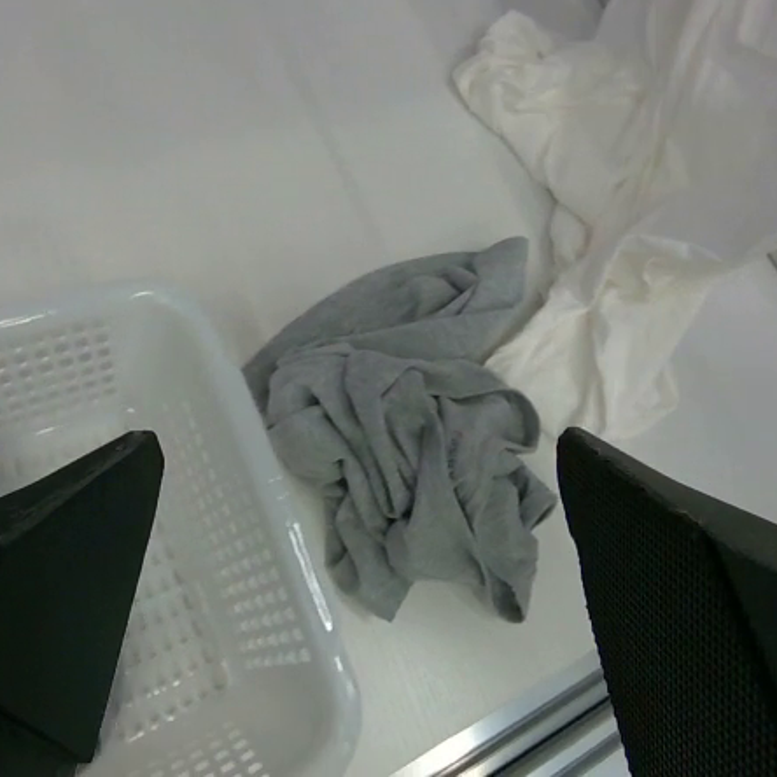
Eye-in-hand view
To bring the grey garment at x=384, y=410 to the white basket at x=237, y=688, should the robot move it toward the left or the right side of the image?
Left
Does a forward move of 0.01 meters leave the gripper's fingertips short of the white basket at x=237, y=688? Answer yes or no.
Yes
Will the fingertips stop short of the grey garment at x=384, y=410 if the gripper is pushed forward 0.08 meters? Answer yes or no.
Yes
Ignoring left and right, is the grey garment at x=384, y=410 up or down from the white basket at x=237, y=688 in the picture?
Up
